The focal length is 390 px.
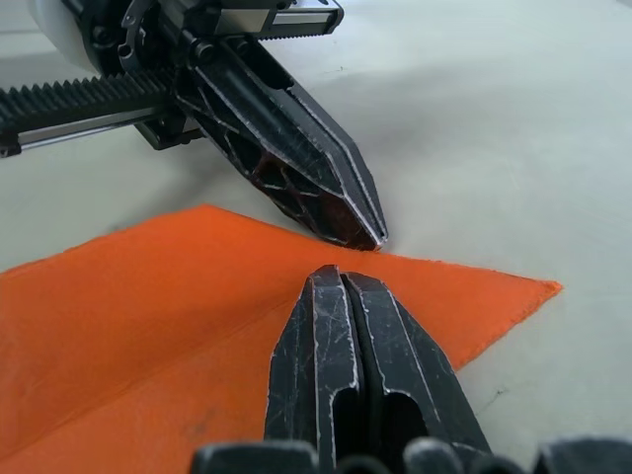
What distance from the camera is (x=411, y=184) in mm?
134

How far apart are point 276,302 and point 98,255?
0.187ft

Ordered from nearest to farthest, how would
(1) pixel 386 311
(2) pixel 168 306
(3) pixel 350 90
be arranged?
1. (1) pixel 386 311
2. (2) pixel 168 306
3. (3) pixel 350 90

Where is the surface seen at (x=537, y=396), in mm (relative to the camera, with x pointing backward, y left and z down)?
(-89, -52, 38)

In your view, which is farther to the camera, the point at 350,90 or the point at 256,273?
the point at 350,90

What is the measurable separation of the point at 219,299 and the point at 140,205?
4.7 centimetres

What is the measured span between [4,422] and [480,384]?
10.8 centimetres

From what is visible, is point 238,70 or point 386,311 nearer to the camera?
point 386,311

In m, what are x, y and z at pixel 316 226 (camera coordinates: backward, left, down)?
(-0.116, 0.000, -0.002)

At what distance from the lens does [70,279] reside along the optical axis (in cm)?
11.0

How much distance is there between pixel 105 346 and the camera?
96 millimetres

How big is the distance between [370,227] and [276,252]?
2.9cm

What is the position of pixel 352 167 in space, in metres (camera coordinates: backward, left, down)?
(-0.110, -0.010, -0.019)

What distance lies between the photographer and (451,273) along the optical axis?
0.372 ft

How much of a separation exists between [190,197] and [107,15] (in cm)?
5.7

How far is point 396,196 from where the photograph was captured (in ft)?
0.428

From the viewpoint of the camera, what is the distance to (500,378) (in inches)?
3.57

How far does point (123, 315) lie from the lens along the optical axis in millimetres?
101

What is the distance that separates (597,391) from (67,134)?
0.147 metres

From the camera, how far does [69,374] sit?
91mm

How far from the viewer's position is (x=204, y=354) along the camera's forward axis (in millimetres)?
94

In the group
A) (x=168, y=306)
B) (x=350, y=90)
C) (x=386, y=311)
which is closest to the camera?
(x=386, y=311)
